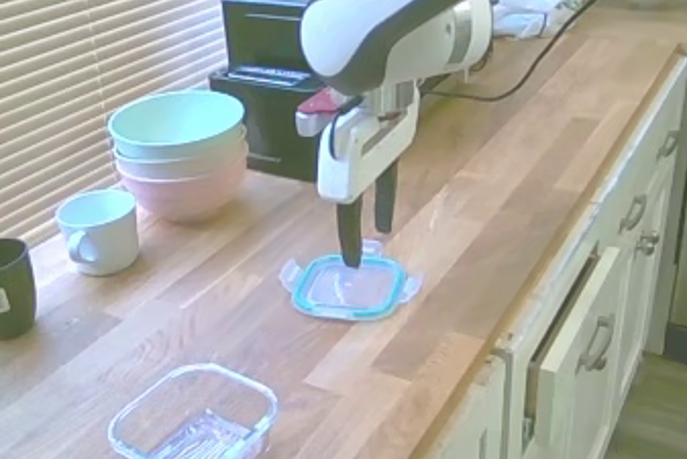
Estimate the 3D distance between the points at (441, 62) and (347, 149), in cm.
12.7
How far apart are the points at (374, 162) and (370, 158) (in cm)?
1.4
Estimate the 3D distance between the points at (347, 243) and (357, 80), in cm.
24.9
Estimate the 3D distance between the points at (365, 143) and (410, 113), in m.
0.122
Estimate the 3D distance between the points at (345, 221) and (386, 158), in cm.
8.2
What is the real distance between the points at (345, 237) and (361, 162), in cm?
9.7
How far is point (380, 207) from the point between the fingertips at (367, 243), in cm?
4.9
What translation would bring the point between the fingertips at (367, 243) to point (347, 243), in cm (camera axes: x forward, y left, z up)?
-5.2, 2.5, 0.3
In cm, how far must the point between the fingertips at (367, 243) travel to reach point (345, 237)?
6.3
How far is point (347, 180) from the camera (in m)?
0.772
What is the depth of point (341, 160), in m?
0.765
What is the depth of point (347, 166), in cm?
76.6
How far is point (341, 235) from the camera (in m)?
0.854
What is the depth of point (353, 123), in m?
0.778
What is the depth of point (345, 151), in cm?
76.1
